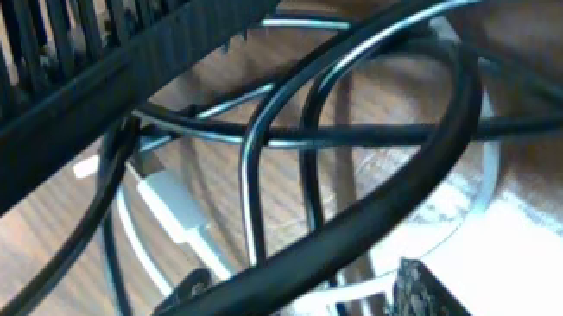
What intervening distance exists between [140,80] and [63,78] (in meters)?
0.012

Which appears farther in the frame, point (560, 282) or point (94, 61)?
point (560, 282)

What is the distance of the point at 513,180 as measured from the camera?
113 millimetres

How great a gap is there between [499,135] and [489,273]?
3.3 cm

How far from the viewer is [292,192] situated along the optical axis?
146 millimetres

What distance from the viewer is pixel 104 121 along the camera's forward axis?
85mm

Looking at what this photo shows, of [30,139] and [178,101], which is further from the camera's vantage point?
[178,101]

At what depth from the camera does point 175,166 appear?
0.168 meters

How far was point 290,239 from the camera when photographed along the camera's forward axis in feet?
0.491

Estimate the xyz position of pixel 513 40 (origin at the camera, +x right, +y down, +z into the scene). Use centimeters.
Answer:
(4.6, -2.3, 10.8)

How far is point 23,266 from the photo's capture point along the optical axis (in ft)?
0.782

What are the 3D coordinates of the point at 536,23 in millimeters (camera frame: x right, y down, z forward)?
(49, -26, 105)

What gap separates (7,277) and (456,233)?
20.4cm

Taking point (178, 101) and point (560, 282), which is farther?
point (178, 101)

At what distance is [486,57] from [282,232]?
70 mm

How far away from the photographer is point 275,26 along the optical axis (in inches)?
5.40

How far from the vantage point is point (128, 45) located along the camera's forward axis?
86 millimetres

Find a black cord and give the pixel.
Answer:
[332,237]
